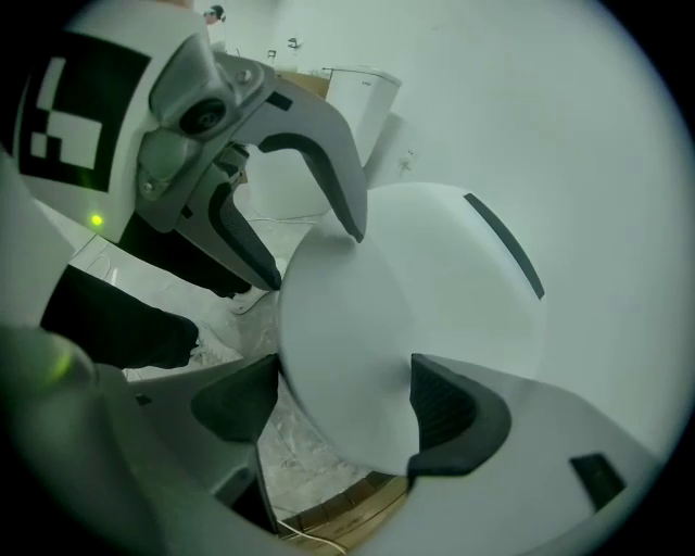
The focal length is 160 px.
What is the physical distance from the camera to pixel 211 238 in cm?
8.1

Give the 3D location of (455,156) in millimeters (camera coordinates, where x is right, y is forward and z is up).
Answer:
(403, 465, 438)

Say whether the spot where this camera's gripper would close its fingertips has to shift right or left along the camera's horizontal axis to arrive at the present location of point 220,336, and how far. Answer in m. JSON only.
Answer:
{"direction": "left", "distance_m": 0.467}

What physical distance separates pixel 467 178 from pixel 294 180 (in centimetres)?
70.7

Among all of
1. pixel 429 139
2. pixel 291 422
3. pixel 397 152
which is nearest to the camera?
pixel 291 422

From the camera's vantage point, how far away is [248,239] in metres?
0.10

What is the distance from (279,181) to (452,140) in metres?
0.72

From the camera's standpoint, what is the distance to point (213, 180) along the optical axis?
0.07 m

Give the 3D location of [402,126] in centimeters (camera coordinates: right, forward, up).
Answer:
(24.9, 56.7, 66.6)

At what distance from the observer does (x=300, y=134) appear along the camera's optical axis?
6.6 centimetres

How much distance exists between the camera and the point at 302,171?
25.20 inches

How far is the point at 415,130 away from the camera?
1.755ft

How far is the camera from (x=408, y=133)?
0.56 metres

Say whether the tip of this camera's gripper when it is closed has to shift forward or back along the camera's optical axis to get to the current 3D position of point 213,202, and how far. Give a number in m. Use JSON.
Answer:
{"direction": "back", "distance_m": 0.035}

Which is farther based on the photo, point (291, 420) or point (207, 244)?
point (291, 420)

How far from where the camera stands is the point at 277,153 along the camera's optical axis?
1.692 ft

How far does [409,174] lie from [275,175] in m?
0.59

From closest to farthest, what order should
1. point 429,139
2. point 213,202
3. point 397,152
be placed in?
point 213,202
point 429,139
point 397,152

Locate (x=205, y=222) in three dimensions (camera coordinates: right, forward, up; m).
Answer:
(-0.081, 0.074, 0.030)

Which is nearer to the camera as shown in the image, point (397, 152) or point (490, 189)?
point (490, 189)

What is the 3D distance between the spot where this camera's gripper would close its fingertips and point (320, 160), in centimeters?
12.0

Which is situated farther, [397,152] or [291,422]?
[397,152]

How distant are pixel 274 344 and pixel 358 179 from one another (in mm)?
610

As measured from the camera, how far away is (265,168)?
22.08 inches

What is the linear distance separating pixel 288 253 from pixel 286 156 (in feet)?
1.36

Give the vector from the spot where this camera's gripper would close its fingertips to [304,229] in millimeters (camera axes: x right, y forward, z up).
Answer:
(-216, 728, 292)

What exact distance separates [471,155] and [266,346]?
1007 millimetres
